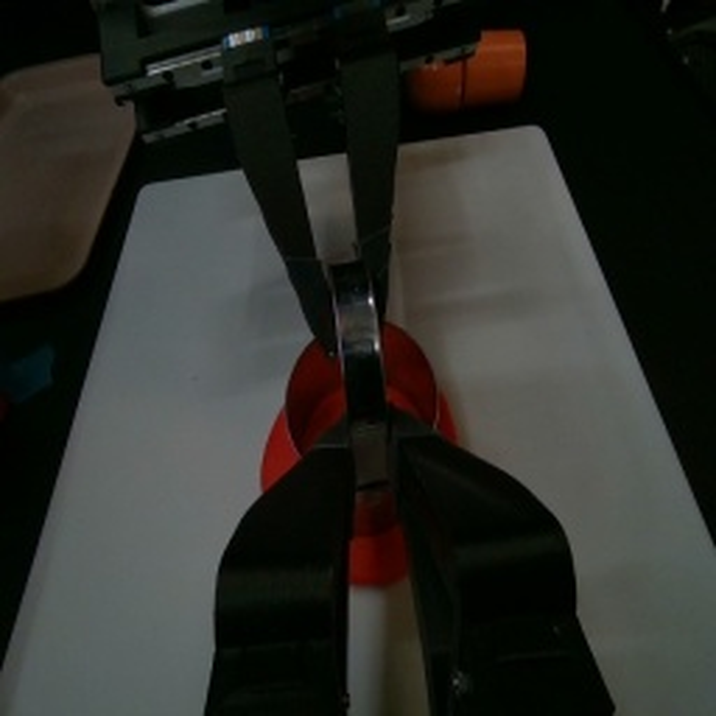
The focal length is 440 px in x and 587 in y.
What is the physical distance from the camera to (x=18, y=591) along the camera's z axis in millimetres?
174

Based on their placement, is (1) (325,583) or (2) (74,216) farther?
(2) (74,216)

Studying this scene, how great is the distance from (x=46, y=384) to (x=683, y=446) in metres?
0.295

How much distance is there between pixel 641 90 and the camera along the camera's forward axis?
0.934ft

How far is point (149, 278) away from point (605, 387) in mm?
238

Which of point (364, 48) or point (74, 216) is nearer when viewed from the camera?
point (364, 48)

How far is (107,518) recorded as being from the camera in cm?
18.4

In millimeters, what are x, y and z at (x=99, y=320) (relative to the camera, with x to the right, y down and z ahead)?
(-143, -16, 239)

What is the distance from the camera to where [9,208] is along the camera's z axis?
0.962 feet

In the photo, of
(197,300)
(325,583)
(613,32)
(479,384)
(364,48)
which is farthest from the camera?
(613,32)

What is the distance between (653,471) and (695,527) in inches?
0.75

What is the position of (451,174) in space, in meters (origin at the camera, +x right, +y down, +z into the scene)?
(0.056, -0.083, 0.263)

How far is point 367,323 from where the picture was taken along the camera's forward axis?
116 millimetres

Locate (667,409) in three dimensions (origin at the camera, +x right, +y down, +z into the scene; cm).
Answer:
(12.9, 1.6, 18.1)

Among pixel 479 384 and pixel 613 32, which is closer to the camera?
pixel 479 384

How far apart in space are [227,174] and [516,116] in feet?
0.629

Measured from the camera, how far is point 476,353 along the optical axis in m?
0.202

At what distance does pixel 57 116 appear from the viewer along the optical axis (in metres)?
0.345

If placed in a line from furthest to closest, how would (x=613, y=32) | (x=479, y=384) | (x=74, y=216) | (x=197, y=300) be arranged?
1. (x=613, y=32)
2. (x=74, y=216)
3. (x=197, y=300)
4. (x=479, y=384)

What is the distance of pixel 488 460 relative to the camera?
17.8 cm

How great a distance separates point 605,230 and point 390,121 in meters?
0.143

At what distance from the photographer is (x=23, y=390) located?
0.727 ft

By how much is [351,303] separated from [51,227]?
25.9 cm
